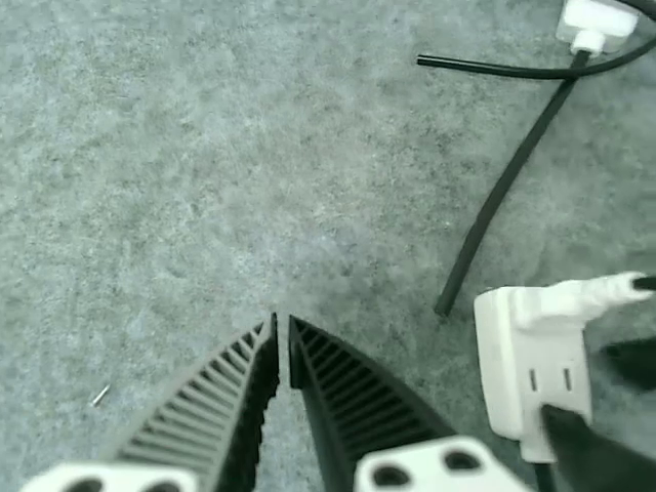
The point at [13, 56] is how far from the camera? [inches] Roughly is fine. 8 inches
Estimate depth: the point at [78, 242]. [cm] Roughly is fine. 19 centimeters
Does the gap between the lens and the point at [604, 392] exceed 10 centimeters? yes
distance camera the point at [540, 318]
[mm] 151 millimeters
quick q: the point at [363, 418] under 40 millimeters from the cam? no
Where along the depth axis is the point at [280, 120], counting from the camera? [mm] 204 millimeters
